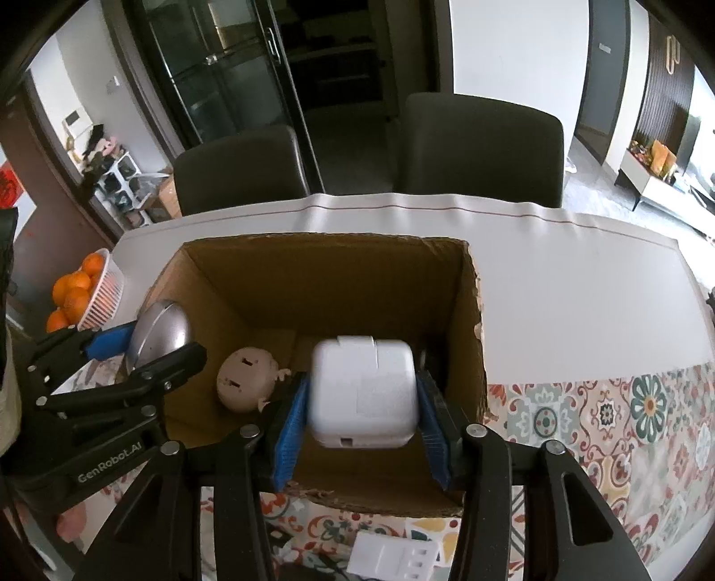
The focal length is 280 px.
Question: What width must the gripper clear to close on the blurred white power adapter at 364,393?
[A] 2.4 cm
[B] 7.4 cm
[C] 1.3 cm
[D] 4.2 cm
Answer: D

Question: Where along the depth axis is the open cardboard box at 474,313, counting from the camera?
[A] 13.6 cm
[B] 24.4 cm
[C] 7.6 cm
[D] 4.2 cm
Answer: A

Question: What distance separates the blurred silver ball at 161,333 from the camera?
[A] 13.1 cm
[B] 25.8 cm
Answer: A

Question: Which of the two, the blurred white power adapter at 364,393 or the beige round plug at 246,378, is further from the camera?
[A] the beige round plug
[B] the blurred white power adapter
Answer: A

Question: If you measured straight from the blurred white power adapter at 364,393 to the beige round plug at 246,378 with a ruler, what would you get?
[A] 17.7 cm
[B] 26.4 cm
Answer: A

